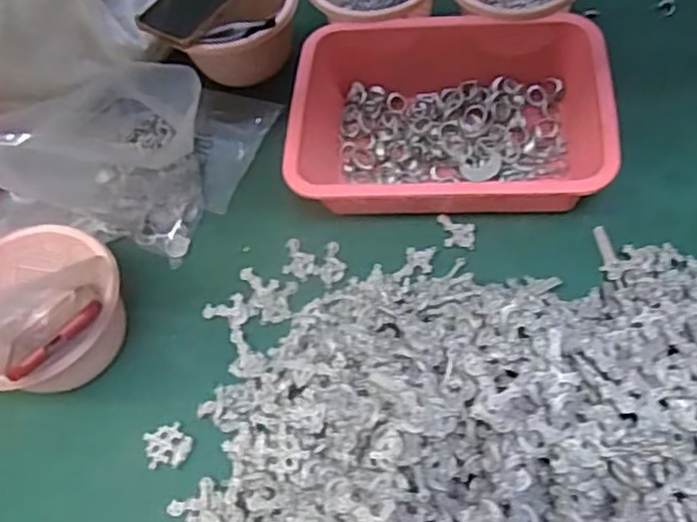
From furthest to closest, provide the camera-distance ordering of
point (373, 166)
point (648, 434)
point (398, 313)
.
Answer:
point (373, 166) > point (398, 313) > point (648, 434)

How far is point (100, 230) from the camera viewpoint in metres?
0.724

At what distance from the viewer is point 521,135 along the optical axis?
27.69 inches

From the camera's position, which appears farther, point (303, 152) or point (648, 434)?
point (303, 152)

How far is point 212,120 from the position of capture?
801 mm

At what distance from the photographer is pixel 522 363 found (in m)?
0.448

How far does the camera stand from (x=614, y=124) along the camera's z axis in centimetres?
61.2

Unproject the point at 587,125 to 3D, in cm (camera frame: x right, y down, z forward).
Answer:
(23.5, -13.3, 65.7)

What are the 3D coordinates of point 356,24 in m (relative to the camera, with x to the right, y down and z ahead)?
(0.009, -0.255, 0.746)

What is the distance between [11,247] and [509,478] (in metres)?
0.486

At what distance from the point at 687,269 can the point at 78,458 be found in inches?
22.22

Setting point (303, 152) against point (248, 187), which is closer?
point (303, 152)

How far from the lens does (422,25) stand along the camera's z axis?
74.2cm

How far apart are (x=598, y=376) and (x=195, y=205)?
461 mm

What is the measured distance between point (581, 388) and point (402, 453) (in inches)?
4.92

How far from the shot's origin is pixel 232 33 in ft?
2.418

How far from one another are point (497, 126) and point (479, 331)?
28.8 cm

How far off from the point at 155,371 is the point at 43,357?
0.416ft

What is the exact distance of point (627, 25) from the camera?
2.539ft

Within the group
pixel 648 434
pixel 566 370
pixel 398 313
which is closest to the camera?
pixel 648 434

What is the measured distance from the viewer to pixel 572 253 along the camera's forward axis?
63.7 centimetres

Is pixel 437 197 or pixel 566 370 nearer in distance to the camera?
pixel 566 370

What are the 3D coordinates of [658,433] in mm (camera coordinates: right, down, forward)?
(181, 101, 383)
